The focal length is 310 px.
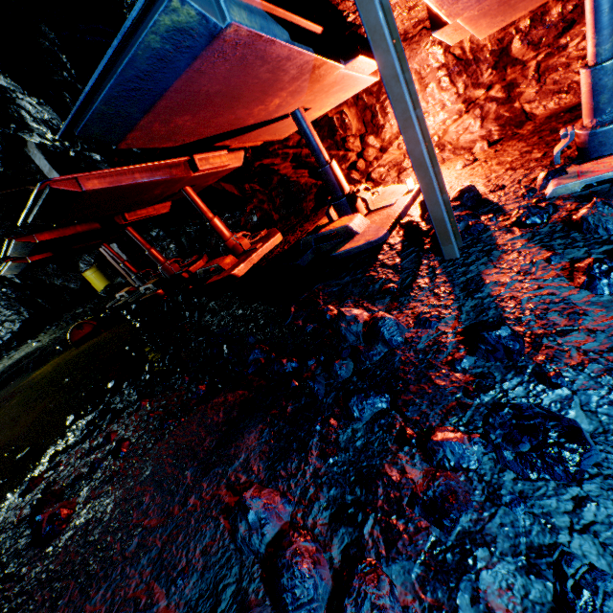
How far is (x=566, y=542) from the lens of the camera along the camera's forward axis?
993 millimetres

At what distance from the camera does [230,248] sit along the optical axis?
5969mm

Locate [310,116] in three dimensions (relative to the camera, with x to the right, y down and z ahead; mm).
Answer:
(57, -2515, 4055)

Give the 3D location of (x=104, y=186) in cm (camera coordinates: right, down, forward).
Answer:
(-247, -148, 376)

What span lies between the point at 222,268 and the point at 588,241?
4.80m

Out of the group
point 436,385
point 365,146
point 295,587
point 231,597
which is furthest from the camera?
point 365,146

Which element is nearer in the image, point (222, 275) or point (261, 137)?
point (261, 137)

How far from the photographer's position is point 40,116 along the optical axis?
12.4 feet

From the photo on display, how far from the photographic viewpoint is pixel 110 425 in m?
3.28

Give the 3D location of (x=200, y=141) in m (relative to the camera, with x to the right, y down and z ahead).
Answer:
(-1.16, -1.81, 3.36)

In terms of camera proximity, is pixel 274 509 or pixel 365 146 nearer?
pixel 274 509

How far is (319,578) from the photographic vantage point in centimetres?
117

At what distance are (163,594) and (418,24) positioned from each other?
6196mm

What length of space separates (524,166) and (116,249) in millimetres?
12077

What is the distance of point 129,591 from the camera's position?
5.12ft

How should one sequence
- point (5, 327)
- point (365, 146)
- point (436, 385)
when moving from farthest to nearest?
point (5, 327)
point (365, 146)
point (436, 385)

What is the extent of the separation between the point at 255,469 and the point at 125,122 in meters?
2.76

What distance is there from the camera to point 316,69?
2719mm

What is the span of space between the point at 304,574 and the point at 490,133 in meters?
5.73

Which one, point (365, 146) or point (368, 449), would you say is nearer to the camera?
point (368, 449)

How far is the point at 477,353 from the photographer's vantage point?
1.64 m

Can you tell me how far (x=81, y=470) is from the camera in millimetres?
2748

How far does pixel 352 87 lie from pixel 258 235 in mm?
3510
